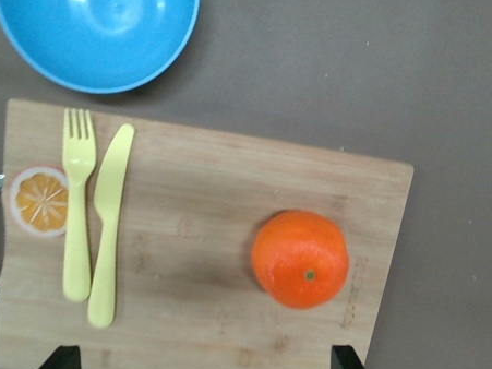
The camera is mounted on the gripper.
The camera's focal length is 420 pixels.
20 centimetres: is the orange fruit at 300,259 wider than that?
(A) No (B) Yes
(A)
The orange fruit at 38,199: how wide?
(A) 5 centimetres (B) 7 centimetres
(A)
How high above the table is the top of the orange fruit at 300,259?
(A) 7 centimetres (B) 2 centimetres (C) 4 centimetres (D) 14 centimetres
(A)
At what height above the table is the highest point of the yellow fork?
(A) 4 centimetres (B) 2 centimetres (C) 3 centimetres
(B)
